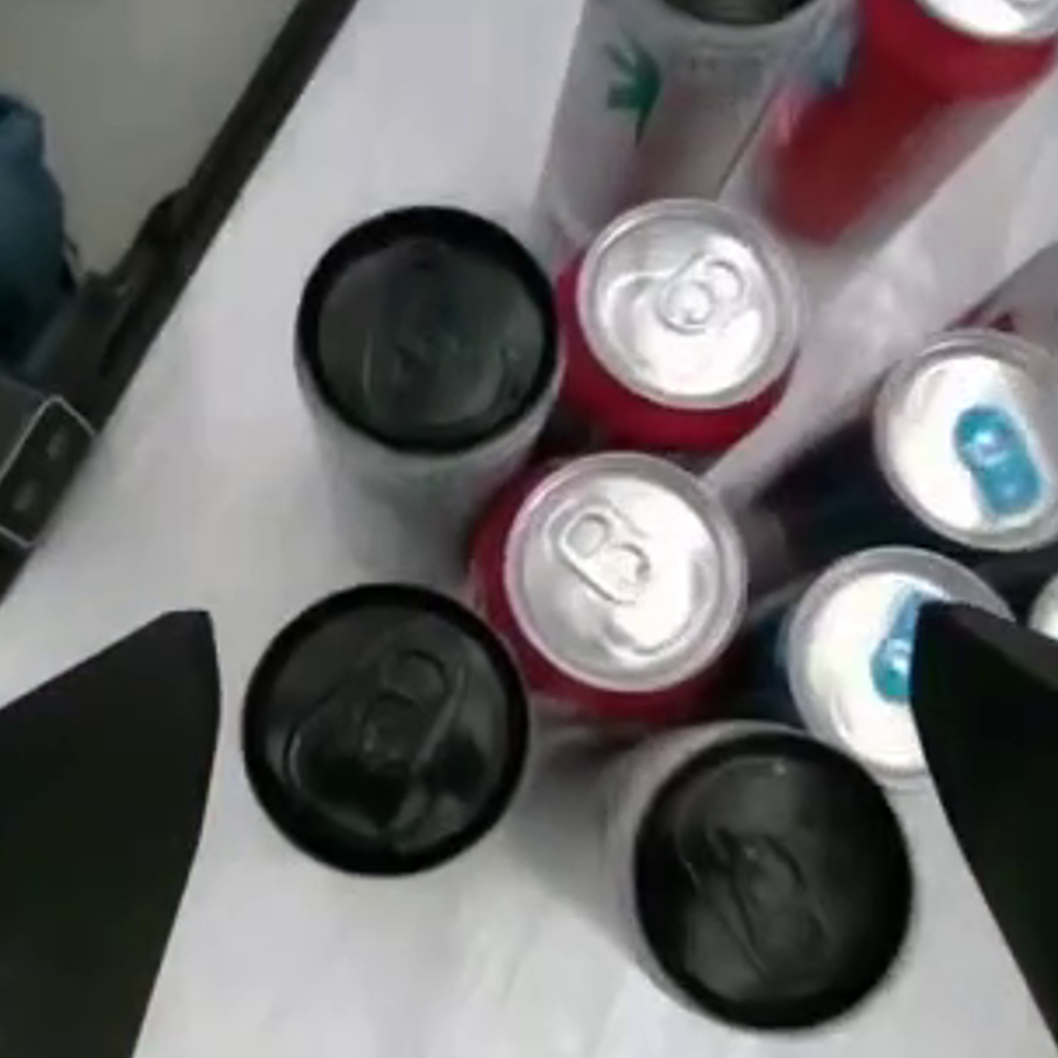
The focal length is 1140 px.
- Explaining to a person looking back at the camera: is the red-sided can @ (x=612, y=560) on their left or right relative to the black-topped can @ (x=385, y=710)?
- Left
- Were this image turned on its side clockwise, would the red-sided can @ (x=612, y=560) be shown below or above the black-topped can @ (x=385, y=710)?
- Below
